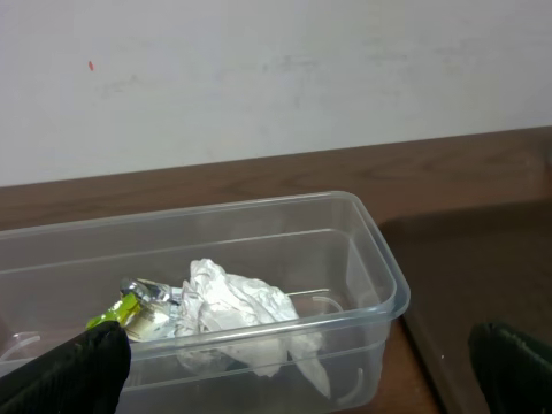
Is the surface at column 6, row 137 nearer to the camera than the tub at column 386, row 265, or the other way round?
tub at column 386, row 265
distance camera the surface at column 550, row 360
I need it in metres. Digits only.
0.07
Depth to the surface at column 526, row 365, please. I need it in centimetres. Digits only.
7
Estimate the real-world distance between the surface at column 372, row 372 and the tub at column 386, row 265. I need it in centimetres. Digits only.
7
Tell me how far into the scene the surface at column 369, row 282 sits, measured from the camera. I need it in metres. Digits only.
0.25
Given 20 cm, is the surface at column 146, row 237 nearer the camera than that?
Nope.
